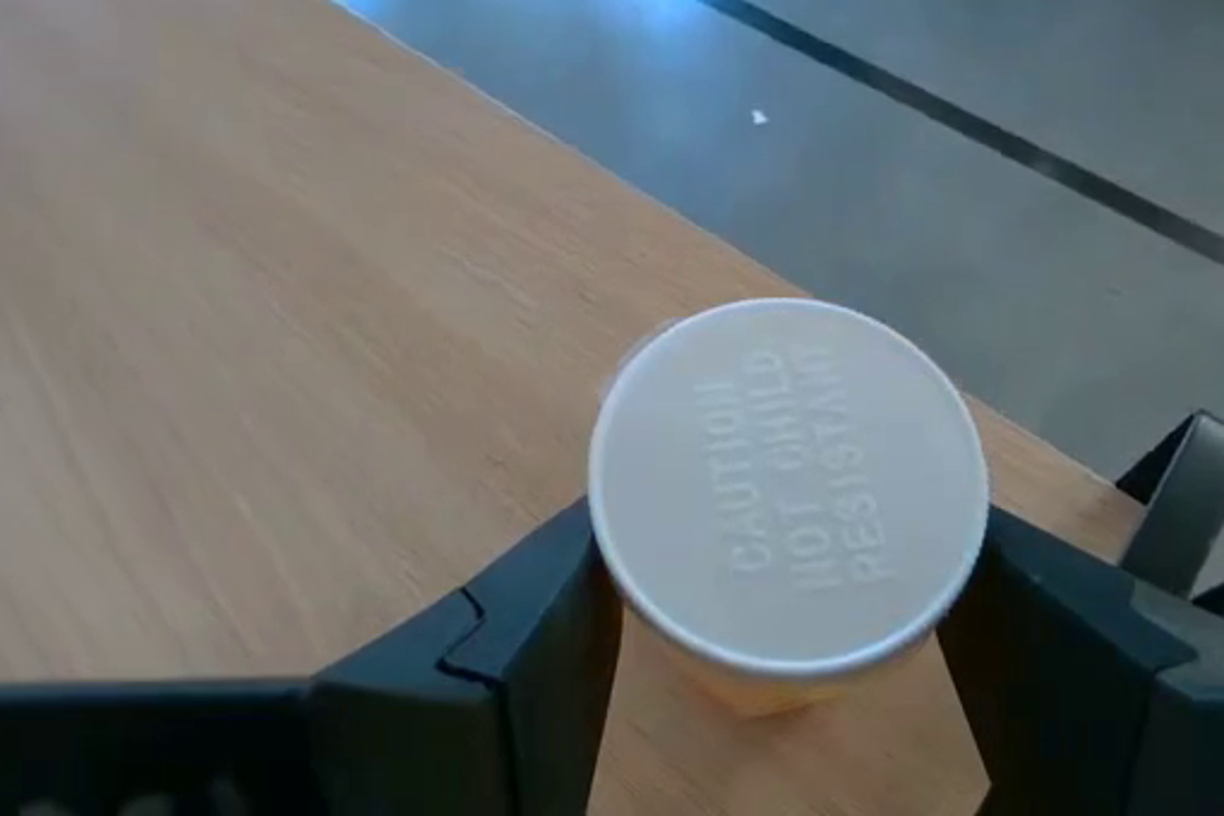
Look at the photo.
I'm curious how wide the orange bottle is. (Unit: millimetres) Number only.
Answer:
43
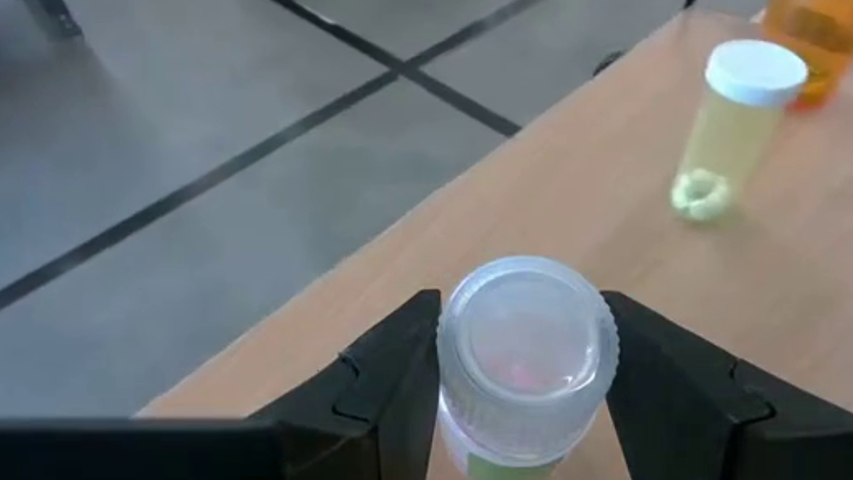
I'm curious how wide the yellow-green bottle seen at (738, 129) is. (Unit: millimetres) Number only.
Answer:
25
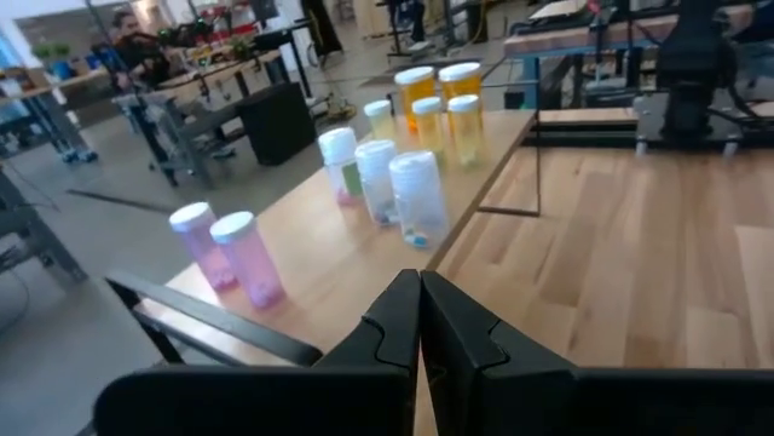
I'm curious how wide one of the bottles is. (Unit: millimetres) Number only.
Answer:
33
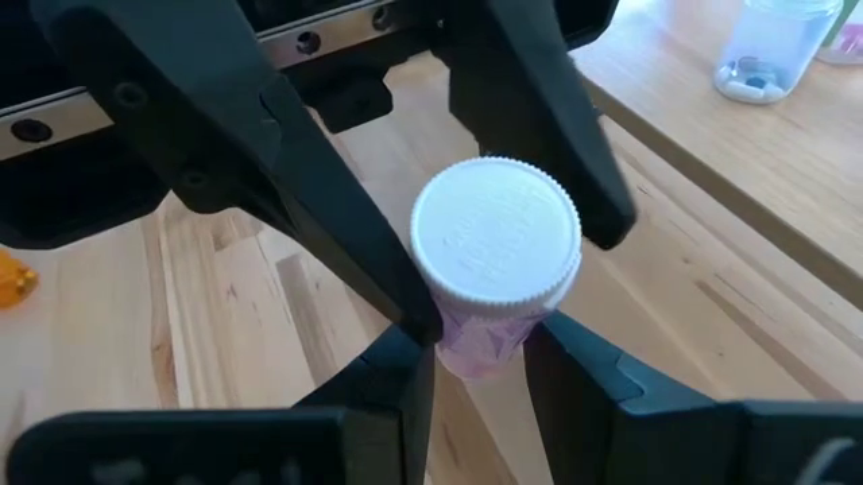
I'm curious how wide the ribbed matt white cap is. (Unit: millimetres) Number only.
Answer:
26
